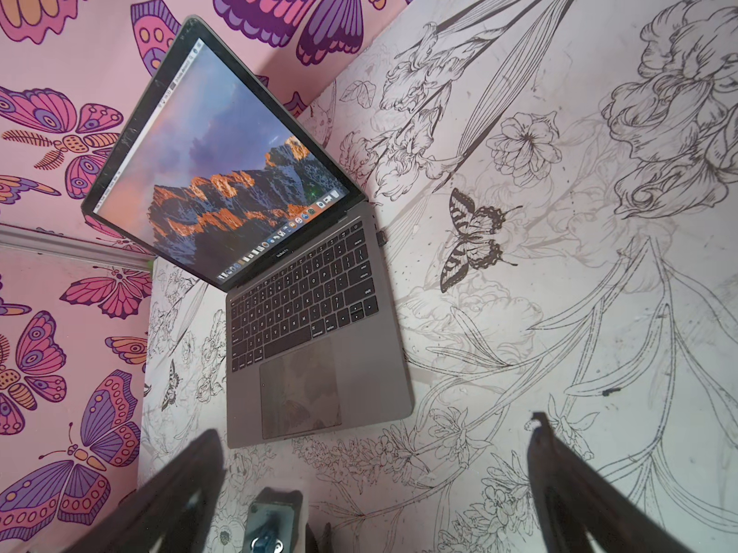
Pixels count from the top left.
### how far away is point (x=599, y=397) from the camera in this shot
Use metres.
~0.201 metres.

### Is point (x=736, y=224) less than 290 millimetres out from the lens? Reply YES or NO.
YES.

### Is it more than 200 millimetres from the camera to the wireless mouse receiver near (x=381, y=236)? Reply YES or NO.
YES.

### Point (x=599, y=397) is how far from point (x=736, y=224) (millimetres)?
~121 millimetres.

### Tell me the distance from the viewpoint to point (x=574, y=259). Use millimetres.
~222 millimetres.

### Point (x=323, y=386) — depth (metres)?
~0.342 metres.

